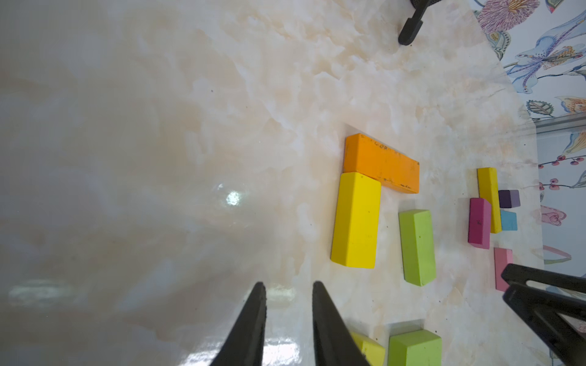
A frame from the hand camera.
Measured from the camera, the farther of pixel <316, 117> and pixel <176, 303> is pixel <316, 117>.
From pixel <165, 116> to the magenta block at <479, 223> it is 37 centimeters.
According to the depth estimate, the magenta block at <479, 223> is 27 centimeters from the camera.
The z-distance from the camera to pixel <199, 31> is 11 centimeters.
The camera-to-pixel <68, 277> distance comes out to 8 centimeters.
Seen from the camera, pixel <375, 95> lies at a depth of 19 centimeters.
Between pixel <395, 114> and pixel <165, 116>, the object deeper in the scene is pixel <395, 114>.
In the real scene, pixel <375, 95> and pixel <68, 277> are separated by 22 centimeters, point to point.
